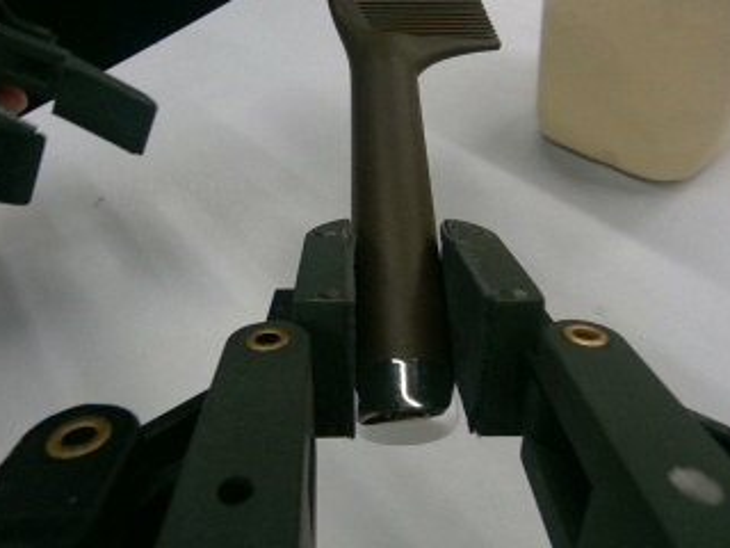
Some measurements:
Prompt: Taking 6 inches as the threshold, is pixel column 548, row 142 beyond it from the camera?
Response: Yes

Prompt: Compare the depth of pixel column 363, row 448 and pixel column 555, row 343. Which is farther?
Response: Pixel column 363, row 448

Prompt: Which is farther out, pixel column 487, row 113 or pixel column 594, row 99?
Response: Pixel column 487, row 113

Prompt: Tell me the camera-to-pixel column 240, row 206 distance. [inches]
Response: 11 inches

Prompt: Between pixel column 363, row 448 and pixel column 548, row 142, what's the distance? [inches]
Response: 7 inches

